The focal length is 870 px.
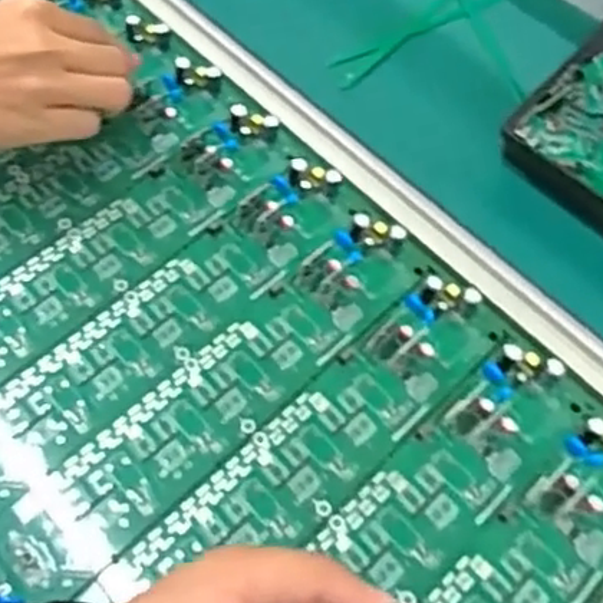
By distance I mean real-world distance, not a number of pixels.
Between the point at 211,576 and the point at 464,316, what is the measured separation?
8.56 inches

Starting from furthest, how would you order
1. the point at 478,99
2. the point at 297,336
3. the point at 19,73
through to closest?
the point at 478,99
the point at 297,336
the point at 19,73

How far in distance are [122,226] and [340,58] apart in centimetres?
17.2

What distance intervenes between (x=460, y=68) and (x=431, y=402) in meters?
0.210

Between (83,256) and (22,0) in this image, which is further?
(83,256)

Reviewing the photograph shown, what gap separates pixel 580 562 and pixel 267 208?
21.5 centimetres

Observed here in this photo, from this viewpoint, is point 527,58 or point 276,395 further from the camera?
point 527,58

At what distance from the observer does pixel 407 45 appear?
1.760 feet

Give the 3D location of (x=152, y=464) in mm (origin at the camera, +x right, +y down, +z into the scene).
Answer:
(-68, 73, 410)

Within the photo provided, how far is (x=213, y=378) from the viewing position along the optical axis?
432 millimetres

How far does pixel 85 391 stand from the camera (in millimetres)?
421

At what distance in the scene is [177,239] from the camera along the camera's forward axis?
1.518ft

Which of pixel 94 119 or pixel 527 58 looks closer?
pixel 94 119

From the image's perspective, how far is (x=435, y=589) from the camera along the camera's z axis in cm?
40.4

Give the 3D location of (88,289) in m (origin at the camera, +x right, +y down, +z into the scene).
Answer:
(-0.110, -0.006, 0.444)

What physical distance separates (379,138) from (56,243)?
189 millimetres

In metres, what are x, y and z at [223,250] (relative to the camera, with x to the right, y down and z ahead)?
(-0.042, -0.028, 0.465)

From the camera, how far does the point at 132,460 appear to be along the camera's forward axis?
410 mm

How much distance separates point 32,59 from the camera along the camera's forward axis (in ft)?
1.300

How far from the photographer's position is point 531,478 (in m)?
0.429

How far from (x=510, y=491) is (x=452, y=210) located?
0.149 metres

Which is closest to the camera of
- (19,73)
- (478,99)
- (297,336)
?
(19,73)

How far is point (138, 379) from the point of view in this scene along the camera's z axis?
0.427 meters
